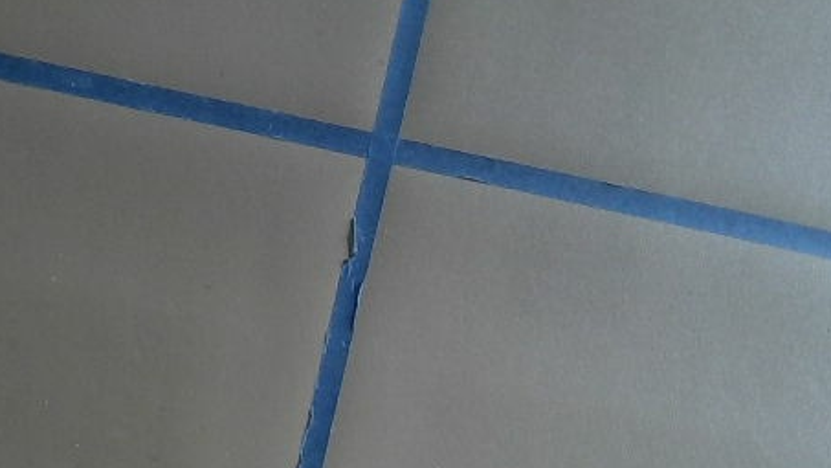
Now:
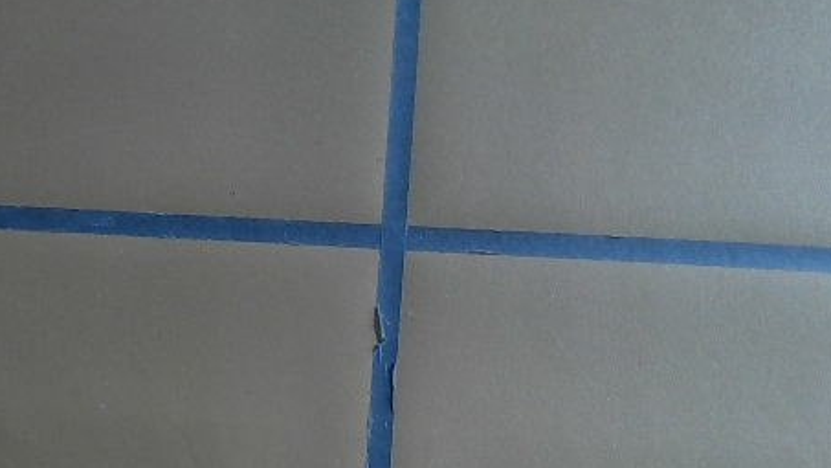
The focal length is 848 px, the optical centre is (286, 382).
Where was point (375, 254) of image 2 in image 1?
[360, 163]
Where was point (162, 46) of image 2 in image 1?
out of view
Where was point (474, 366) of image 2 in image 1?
[443, 296]
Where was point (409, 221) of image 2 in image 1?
[402, 133]
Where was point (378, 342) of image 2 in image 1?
[349, 256]
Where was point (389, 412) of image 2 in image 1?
[348, 330]
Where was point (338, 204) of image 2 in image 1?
[330, 103]
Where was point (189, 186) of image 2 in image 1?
[176, 58]
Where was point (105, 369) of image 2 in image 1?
[61, 240]
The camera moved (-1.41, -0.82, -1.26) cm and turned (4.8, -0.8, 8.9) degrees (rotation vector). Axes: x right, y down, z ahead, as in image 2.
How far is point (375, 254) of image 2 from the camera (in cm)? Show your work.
Match in image 1: (360, 163)
Lens distortion: small
Without the rotation = (360, 163) rotated by (-4.8, 0.8, -8.9) degrees = (342, 227)
Shift in x = 342 − 375 = -33 px
Pixels from centre = 342 − 286 = 56 px
Depth = (focal length × move right − pixels from centre × move ahead) / shift = (848 × (-1.41) − 56 × (-1.26)) / (-33) = (-1195.68 − (-70.56)) / (-33) = -1125.12 / (-33) = 34.1 cm
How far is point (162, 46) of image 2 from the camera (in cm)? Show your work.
Match in image 1: out of view, so can't triangulate
Estimated depth ≈ 34.3 cm
